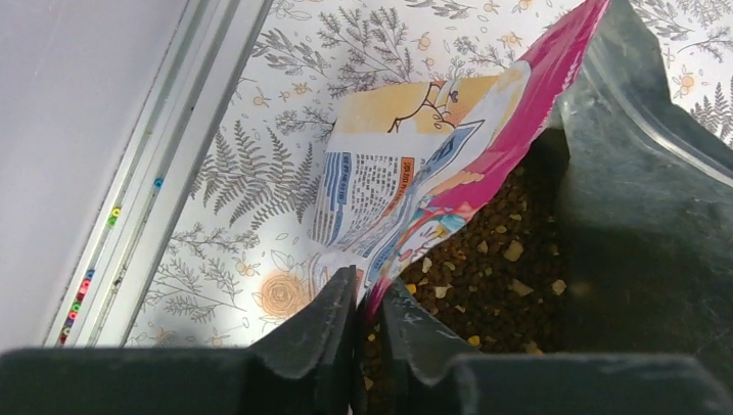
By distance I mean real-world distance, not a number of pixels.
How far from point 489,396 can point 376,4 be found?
45.5 cm

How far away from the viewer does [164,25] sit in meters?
0.426

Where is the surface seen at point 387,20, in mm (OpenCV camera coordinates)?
(21, -183, 435)

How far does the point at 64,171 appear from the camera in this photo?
1.241ft

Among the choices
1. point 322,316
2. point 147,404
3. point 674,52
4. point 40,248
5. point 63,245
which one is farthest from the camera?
point 674,52

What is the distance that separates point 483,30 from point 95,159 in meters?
0.393

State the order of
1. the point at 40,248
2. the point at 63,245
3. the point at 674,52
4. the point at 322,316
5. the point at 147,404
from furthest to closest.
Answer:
1. the point at 674,52
2. the point at 63,245
3. the point at 40,248
4. the point at 322,316
5. the point at 147,404

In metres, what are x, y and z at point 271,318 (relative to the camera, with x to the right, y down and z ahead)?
(-0.093, 0.108, 0.427)

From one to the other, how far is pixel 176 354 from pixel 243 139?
412 mm

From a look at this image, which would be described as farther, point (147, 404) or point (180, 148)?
point (180, 148)

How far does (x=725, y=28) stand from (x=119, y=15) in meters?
0.592

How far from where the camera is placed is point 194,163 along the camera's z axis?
430 millimetres

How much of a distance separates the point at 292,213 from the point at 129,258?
168 millimetres

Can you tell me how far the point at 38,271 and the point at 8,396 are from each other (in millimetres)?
453

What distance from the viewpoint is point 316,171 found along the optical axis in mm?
430

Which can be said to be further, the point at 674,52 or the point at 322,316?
the point at 674,52

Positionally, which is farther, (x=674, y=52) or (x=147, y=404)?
(x=674, y=52)

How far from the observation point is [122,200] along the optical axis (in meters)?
0.436

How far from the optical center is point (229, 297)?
424 millimetres

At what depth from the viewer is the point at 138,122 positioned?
0.442 m

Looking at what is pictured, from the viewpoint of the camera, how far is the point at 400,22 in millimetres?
435

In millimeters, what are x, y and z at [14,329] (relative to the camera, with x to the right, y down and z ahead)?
(-320, 111, 397)

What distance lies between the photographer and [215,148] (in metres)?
0.424
